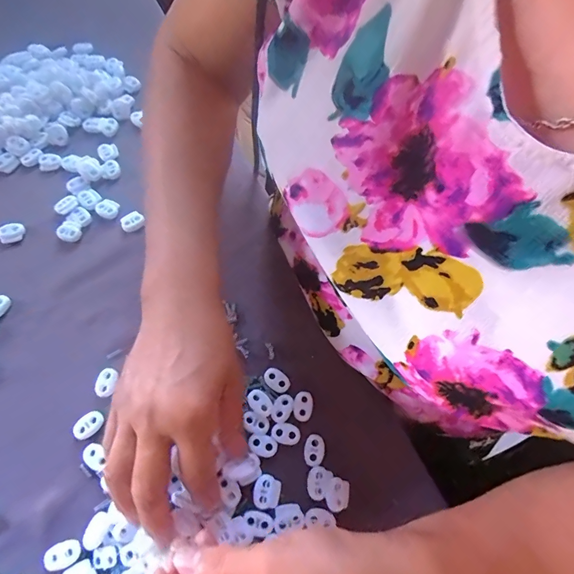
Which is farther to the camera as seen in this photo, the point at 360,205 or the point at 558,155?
the point at 360,205

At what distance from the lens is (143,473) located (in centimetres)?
22.0

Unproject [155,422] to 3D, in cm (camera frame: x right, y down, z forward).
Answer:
(-7.8, 8.1, 22.1)

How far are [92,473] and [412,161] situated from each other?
30.5 cm

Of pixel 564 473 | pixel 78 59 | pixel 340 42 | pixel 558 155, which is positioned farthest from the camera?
pixel 78 59

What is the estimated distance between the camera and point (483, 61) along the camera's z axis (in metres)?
0.140

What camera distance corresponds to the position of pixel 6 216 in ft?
1.163

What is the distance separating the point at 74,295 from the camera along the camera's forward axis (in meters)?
0.328

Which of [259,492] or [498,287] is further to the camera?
[259,492]

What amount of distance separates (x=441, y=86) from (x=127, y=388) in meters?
0.245

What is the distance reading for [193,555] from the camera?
0.667 feet

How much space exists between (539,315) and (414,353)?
0.057m

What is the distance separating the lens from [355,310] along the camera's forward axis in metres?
0.213

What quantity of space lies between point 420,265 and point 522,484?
20.1cm

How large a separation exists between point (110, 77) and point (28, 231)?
20.9 centimetres

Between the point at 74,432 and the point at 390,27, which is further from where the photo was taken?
the point at 74,432

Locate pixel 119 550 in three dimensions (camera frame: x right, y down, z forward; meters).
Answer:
(-0.116, 0.182, 0.256)

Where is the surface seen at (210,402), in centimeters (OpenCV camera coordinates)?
(-4.8, 7.2, 23.3)

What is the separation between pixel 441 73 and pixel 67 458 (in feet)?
1.123

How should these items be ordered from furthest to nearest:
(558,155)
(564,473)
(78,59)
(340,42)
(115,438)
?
(78,59) > (564,473) > (115,438) > (340,42) > (558,155)

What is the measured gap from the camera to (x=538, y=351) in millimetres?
145

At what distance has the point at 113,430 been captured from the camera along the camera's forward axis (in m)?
0.236

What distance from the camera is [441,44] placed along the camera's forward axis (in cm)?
15.7
